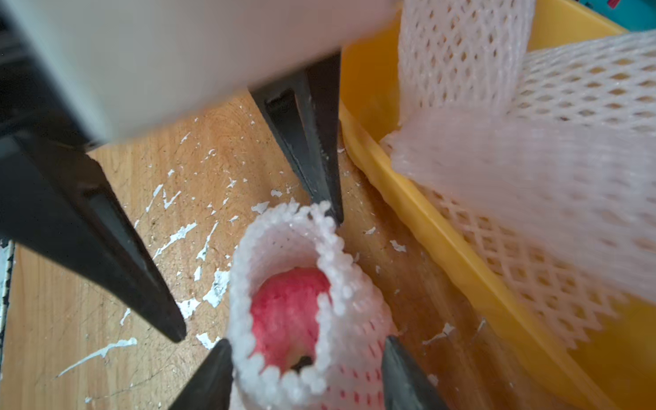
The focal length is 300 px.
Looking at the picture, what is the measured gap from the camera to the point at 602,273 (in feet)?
0.379

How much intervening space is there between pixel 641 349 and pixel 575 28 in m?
0.178

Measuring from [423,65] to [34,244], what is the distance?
0.181 m

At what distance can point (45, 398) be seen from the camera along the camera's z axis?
0.179m

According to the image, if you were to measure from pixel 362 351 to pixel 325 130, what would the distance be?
0.073 meters

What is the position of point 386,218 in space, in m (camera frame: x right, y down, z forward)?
(0.040, 0.008, 0.214)

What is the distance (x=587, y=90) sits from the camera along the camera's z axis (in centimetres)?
15.4

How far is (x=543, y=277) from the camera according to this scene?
14.9cm

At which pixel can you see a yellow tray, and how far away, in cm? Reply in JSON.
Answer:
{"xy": [445, 246], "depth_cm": 15.1}

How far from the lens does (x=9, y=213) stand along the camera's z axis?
6.6 centimetres

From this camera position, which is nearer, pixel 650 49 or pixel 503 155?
pixel 503 155

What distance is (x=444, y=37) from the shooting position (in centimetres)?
16.5

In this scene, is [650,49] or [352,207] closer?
[650,49]

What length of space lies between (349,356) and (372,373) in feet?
0.038

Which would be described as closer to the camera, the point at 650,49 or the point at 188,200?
the point at 650,49

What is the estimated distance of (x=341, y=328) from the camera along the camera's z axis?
0.099 m

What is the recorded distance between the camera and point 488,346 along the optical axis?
18.5 centimetres

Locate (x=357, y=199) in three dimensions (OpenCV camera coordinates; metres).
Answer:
(0.020, -0.005, 0.220)
